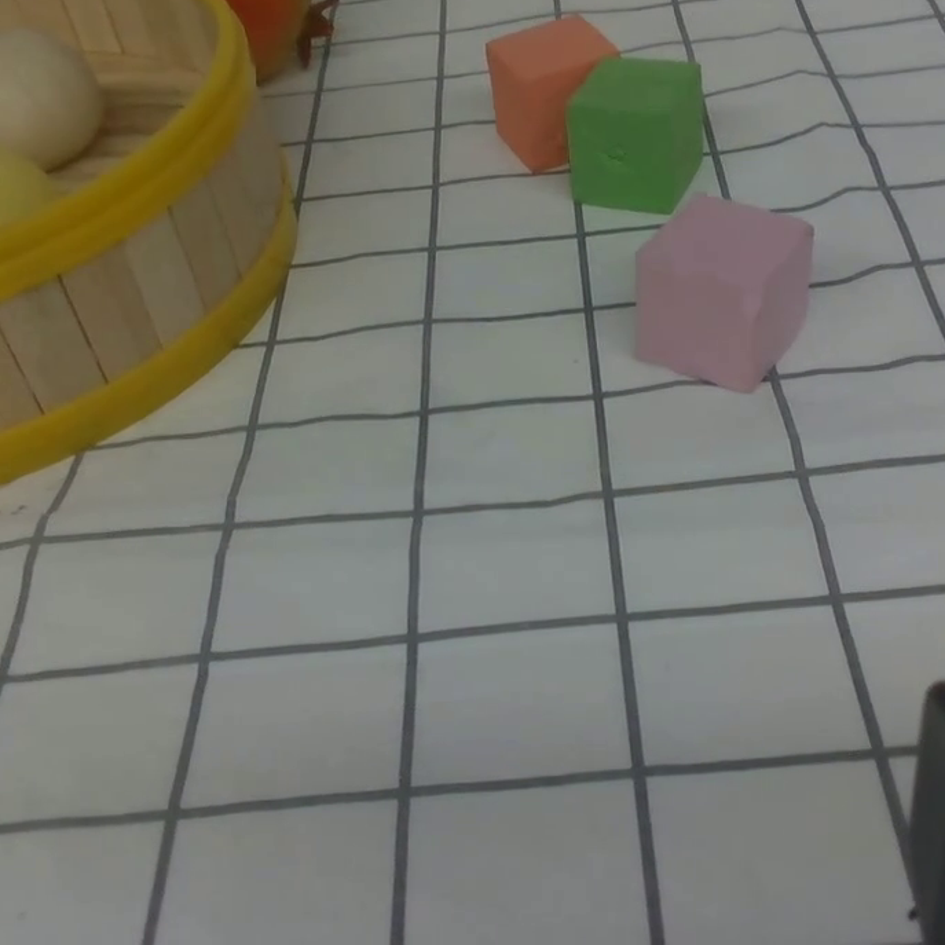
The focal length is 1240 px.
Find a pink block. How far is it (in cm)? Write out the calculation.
Position in the image: (726, 255)
Opposite edges: (698, 379), (741, 205)
Size in the image = √((741 − 698)² + (379 − 205)²) = 179 px
True size ≈ 4.7 cm
Distance from the camera = focal length × true size / size in the image = 1240 × 4.7 / 179 = 32.6 cm
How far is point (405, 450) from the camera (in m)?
0.333
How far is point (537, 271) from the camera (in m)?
0.387
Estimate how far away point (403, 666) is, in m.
0.281
